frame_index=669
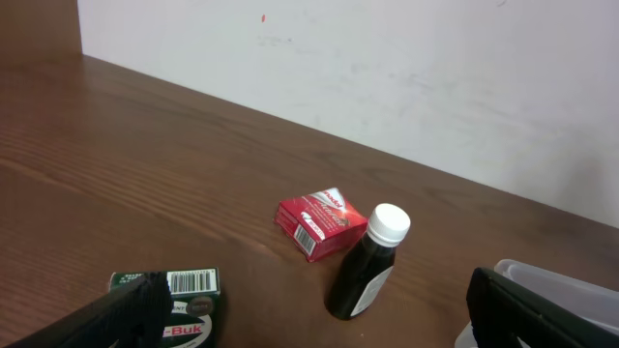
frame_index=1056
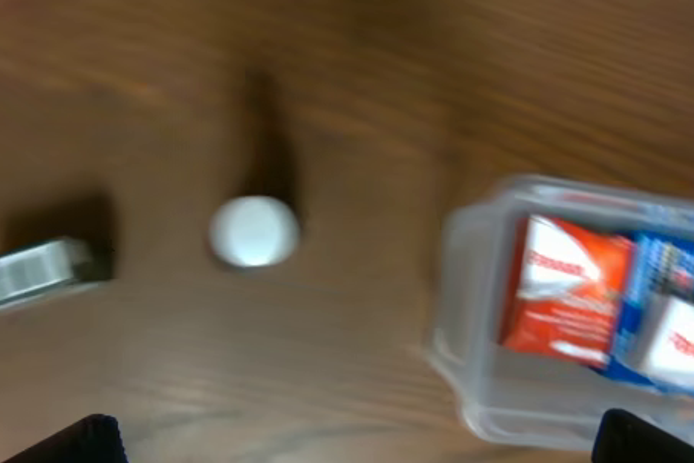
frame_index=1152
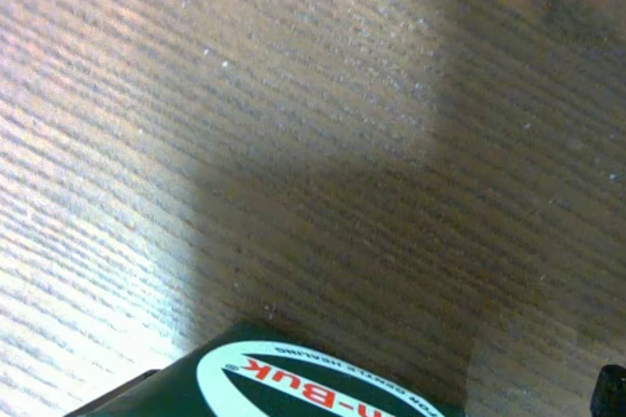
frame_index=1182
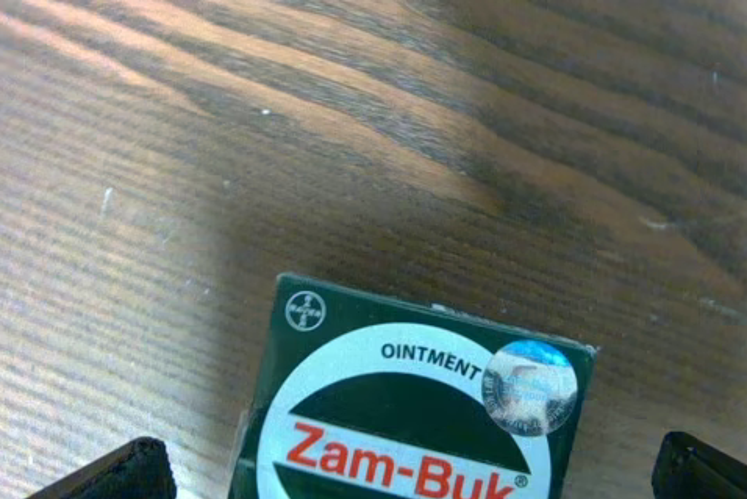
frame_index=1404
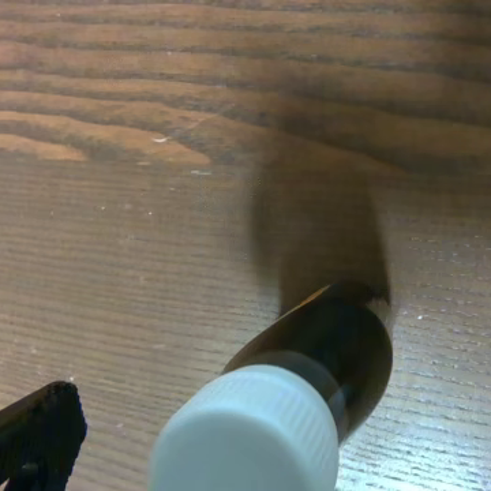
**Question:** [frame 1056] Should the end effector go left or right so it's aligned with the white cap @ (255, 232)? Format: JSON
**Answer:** {"value": "left"}

